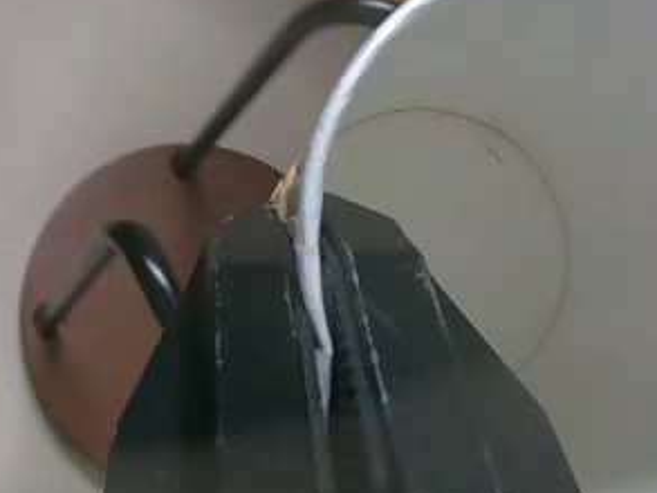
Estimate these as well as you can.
Can you tell how far the spot at x=102, y=350 is from the camera, in cm? A rough figure will do. Format: JSON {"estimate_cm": 25}
Can you tell how far the spot at x=617, y=267 is from the camera, in cm? A rough figure will do. Format: JSON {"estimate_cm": 16}
Can you tell how far the spot at x=519, y=458 is from the camera, in cm? A rough figure will do. Format: JSON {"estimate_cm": 7}
Can you tell how far the spot at x=326, y=337 is from the camera, in cm? A rough figure will do. Format: JSON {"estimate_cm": 7}
